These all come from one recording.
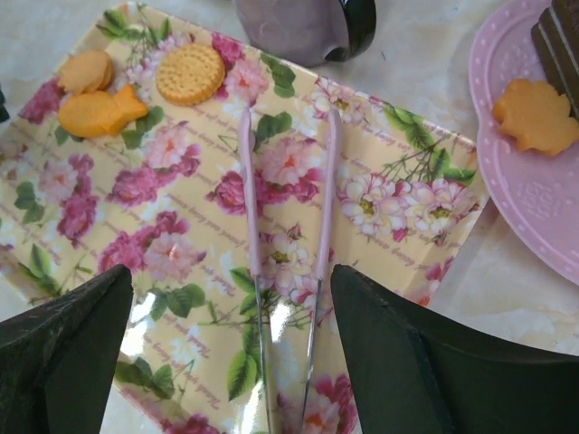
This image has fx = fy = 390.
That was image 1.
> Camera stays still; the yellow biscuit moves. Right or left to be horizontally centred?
right
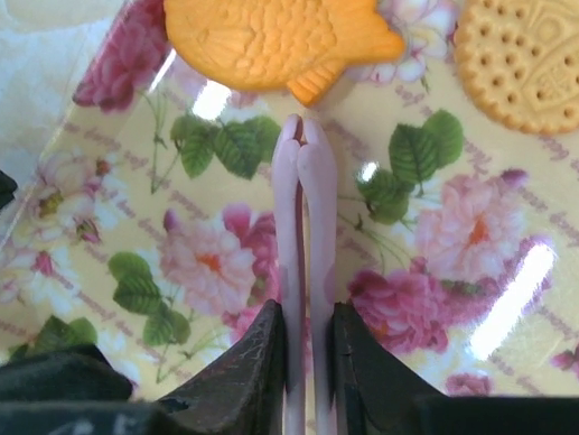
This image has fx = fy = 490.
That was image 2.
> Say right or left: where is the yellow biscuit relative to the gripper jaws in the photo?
right
